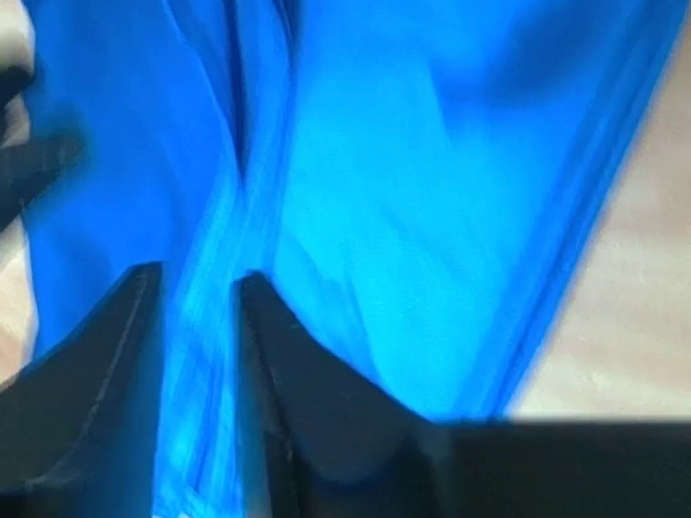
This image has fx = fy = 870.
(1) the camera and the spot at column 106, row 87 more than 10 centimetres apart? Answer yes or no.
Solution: yes
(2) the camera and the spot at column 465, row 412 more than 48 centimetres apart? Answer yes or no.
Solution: no
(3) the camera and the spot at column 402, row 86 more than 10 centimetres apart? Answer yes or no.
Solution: yes
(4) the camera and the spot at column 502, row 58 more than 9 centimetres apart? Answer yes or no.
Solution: yes
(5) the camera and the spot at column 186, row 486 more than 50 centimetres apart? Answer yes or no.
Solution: no
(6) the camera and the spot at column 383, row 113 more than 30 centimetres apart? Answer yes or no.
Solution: no
